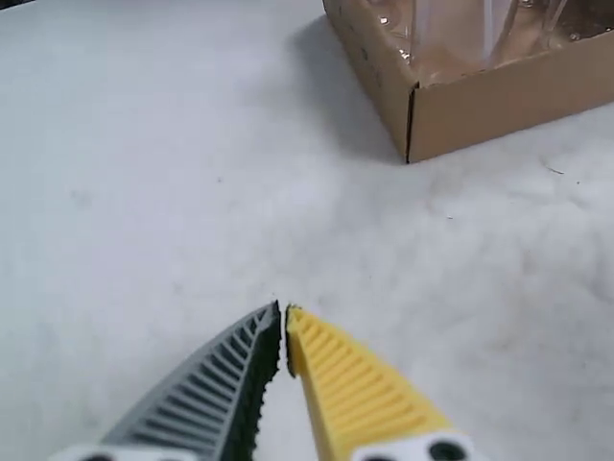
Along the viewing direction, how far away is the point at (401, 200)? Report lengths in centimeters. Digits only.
22.1

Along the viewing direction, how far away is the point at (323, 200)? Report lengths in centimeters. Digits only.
22.7

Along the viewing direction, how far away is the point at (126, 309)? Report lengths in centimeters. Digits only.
20.8

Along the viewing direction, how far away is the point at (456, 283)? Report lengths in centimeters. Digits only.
19.2

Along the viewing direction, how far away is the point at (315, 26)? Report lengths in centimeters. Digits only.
31.0

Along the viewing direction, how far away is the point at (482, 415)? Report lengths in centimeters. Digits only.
16.3

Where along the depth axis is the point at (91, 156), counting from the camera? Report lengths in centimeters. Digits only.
27.0

